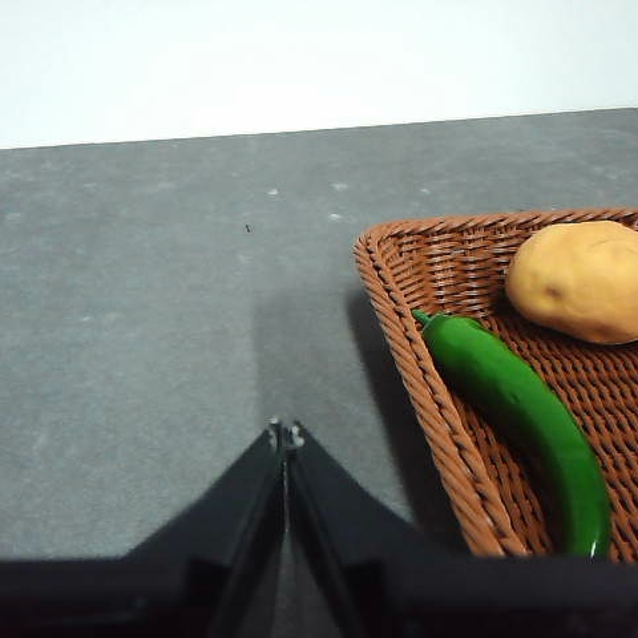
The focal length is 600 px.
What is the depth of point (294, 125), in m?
0.731
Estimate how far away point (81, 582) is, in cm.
5.4
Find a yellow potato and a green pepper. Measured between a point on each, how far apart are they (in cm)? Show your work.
Yellow potato: pixel (601, 282), depth ~ 29.7 cm
Green pepper: pixel (477, 364), depth ~ 27.8 cm
Offset across the image ~ 7.7 cm
Depth offset = 29.7 - 27.8 = 1.9 cm
Straight-line distance = sqrt(offset across the image**2 + depth offset**2) = sqrt(7.7**2 + 1.9**2) = 7.9 cm
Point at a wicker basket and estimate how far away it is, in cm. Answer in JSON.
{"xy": [634, 395], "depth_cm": 29.4}
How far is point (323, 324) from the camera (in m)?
0.377
